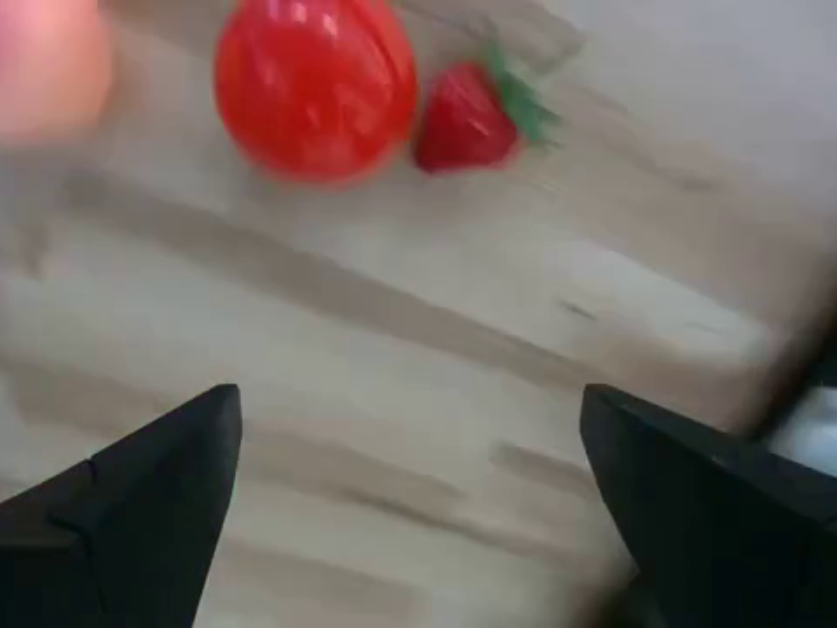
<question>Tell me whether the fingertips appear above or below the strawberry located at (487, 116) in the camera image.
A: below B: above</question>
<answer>A</answer>
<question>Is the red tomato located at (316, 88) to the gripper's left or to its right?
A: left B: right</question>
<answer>A</answer>
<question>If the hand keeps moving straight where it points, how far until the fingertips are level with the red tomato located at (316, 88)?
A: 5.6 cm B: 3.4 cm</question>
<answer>A</answer>
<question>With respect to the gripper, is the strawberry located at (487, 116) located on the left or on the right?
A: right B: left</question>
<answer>A</answer>
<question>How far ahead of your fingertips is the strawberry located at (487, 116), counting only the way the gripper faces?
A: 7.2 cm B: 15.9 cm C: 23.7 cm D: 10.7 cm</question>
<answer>A</answer>
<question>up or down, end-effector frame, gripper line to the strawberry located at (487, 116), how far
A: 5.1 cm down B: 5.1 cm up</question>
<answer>B</answer>
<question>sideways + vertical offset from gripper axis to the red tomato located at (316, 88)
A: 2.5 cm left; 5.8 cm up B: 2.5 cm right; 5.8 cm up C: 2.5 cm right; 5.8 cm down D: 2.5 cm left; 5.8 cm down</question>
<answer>A</answer>
